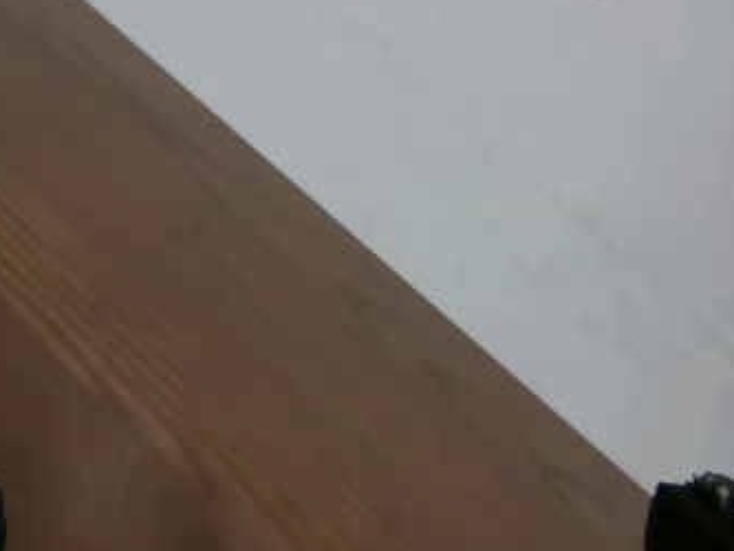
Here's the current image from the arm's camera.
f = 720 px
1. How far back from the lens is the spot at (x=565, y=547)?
49.3cm
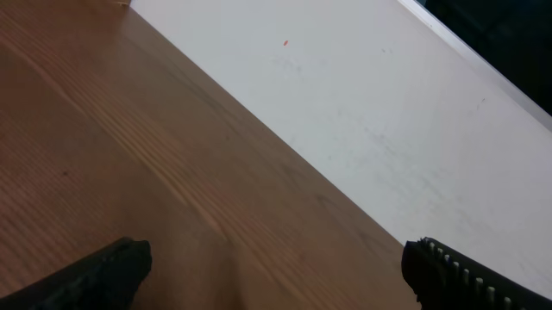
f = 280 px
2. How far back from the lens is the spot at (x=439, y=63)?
51.0cm
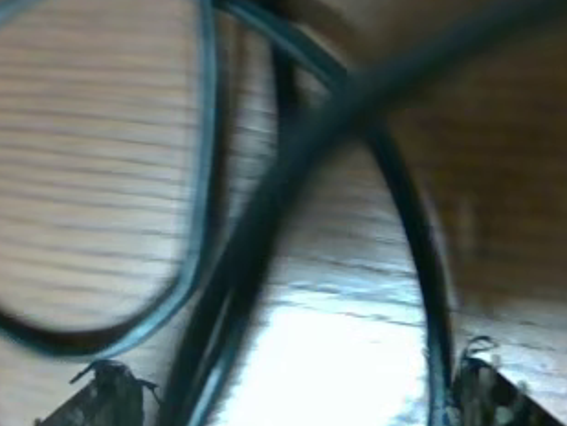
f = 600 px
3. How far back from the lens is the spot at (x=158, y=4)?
11.3cm
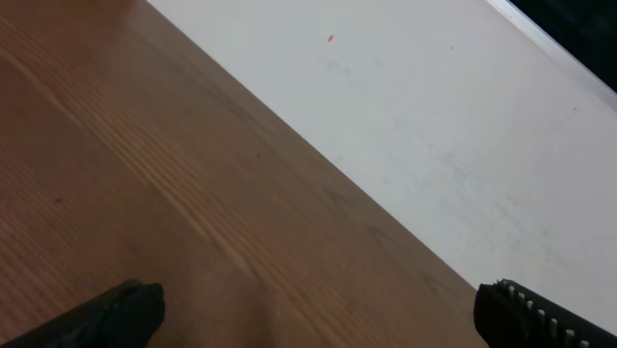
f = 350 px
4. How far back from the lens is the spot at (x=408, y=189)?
60.8cm
